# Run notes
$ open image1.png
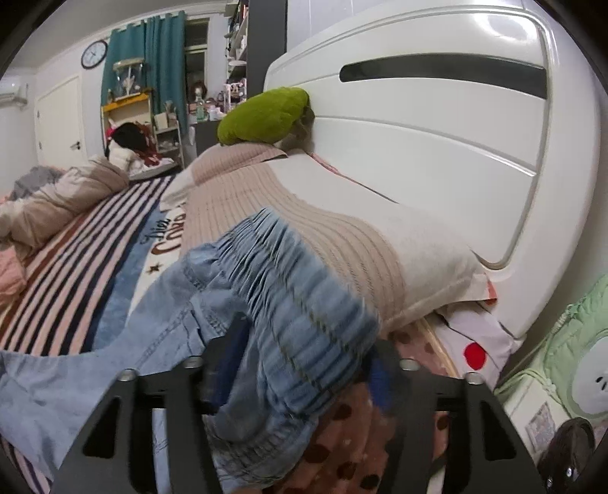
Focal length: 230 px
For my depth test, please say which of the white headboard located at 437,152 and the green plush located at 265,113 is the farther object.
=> the green plush
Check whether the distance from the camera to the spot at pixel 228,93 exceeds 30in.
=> yes
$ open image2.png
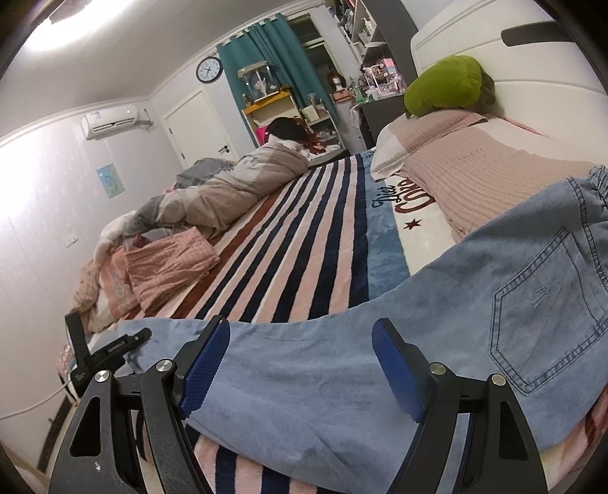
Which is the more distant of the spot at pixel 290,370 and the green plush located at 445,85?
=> the green plush located at 445,85
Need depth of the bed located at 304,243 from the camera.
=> 22in
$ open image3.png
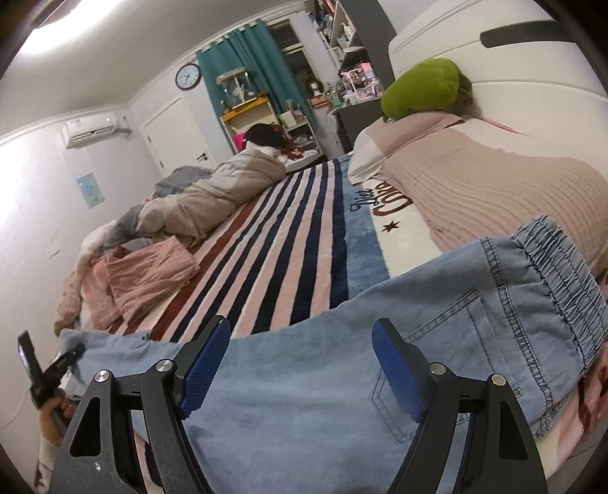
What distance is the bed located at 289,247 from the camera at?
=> 22in
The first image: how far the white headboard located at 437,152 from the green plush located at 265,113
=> 20in
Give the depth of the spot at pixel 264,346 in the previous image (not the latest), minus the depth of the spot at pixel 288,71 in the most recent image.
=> -73in
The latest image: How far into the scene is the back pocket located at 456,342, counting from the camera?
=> 6in
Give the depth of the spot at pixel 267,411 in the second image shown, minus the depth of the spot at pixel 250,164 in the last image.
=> -36in
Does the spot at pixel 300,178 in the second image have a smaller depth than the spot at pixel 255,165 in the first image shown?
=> no
